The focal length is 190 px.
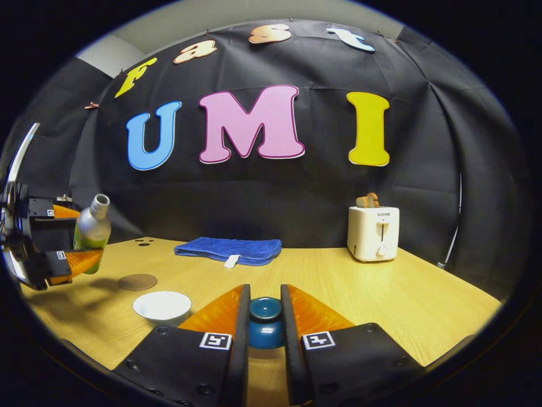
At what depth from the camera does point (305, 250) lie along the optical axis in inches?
25.79

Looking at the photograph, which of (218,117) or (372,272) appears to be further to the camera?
(218,117)

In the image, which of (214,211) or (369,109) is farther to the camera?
(214,211)

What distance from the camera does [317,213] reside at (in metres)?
0.641

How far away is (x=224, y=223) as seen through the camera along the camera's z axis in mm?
714

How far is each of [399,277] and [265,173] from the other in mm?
557

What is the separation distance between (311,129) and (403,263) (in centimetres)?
55.9

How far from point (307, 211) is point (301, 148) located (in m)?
0.253

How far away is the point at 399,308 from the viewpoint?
0.191 m

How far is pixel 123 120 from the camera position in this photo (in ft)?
2.310

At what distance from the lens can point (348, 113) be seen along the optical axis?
1.735ft

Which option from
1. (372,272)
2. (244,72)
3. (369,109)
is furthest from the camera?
(244,72)

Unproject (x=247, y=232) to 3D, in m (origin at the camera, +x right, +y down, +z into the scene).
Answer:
(-0.092, 0.130, 0.706)

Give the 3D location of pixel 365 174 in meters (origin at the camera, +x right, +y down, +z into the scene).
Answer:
(0.328, -0.114, 0.567)

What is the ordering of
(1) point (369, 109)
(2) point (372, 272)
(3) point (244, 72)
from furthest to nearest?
(3) point (244, 72) → (1) point (369, 109) → (2) point (372, 272)

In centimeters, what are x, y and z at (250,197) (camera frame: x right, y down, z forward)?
(-7.7, -2.5, 67.5)

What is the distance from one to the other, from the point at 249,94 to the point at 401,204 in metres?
0.735

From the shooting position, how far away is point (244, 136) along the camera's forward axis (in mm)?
629

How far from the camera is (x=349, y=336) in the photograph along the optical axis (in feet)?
0.182

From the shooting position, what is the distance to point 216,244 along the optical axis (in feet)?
2.252

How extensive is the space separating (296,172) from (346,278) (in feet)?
1.389

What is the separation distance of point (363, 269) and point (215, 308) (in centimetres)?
41.8

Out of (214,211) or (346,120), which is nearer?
(346,120)
